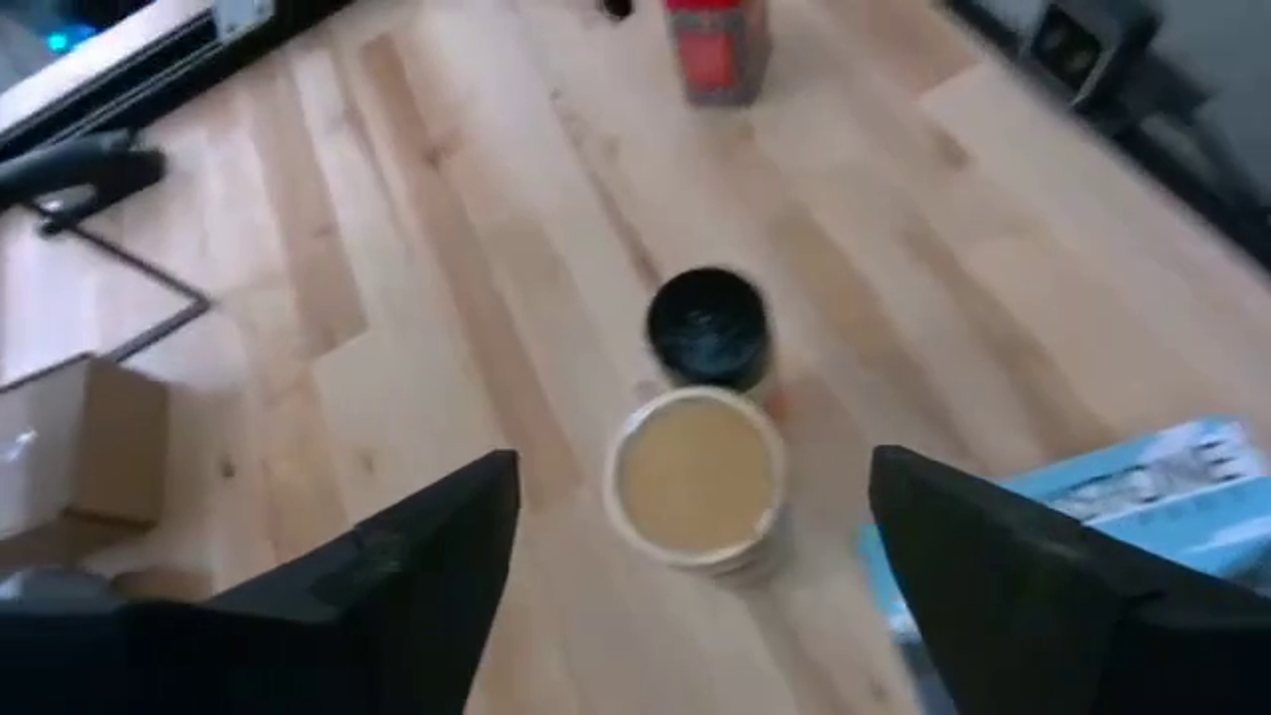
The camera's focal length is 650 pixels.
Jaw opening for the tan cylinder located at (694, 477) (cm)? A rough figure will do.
6 centimeters

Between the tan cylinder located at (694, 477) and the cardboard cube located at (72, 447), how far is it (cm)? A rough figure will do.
37 centimeters

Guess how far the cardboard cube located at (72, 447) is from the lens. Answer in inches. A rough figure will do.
14 inches

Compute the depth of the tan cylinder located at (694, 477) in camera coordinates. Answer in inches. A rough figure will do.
8 inches

